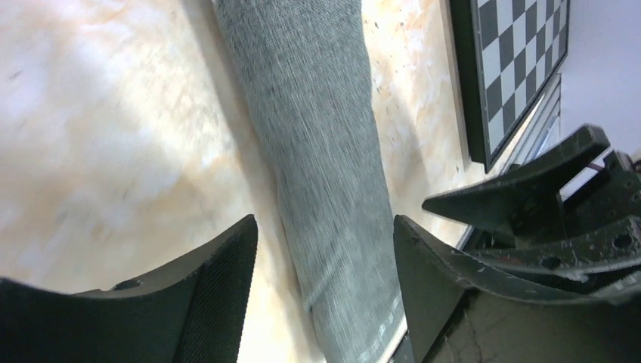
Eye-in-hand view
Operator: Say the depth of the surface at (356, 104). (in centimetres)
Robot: Around 16.8 cm
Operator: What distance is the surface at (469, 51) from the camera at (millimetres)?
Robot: Around 279 mm
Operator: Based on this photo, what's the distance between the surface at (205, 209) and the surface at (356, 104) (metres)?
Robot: Around 0.091 m
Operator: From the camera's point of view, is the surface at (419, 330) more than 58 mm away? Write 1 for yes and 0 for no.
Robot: 1
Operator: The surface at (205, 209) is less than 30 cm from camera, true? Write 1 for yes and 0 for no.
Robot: 1
